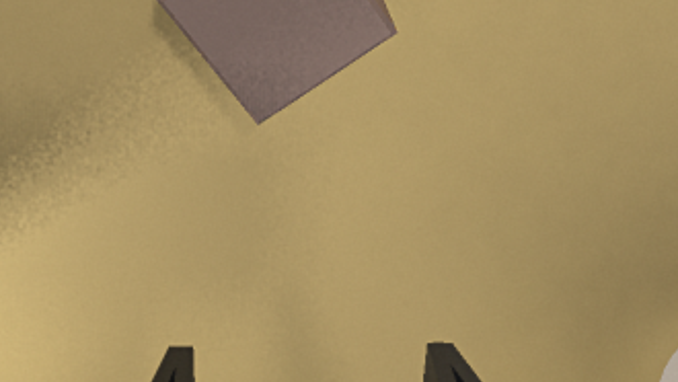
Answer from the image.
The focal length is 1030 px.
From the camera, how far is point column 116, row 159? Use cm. 26.1 cm
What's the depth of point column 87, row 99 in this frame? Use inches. 9.9 in
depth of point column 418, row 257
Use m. 0.285 m
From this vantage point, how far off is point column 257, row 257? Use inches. 11.0 in
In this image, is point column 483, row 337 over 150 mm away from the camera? yes
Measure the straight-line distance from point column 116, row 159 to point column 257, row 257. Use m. 0.048 m
